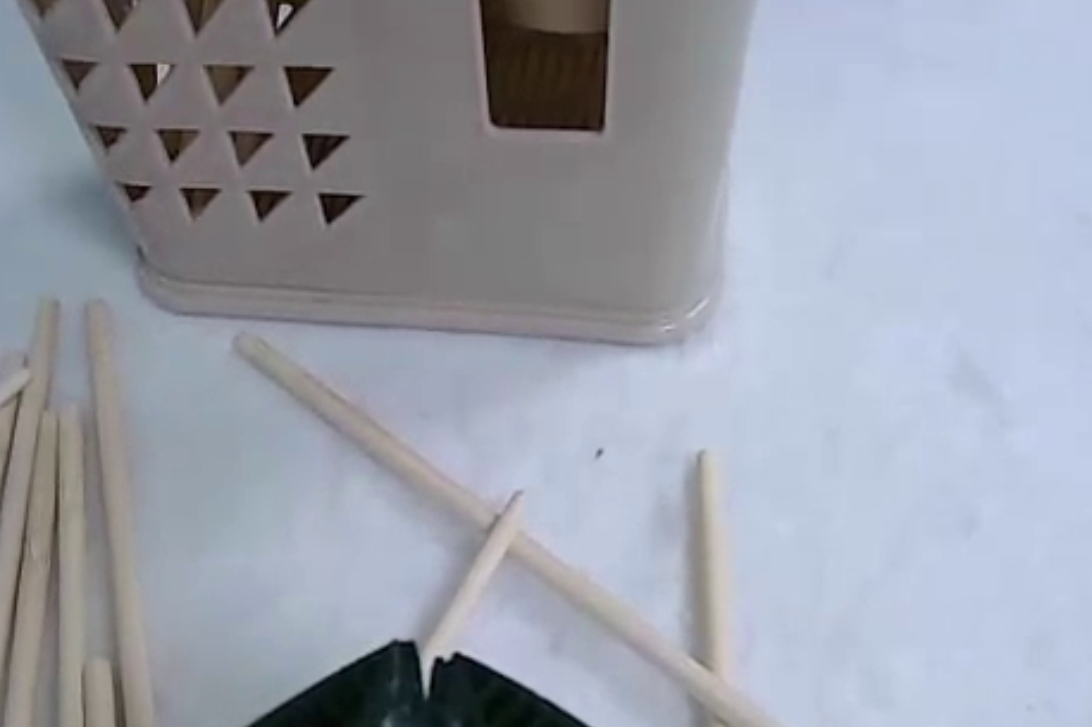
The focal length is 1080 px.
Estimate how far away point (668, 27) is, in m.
0.18
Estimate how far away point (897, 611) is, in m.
0.21
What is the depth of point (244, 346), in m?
0.26
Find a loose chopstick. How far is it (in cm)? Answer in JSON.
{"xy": [478, 578], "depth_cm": 22.4}
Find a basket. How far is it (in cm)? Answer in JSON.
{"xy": [392, 141], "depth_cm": 21.7}
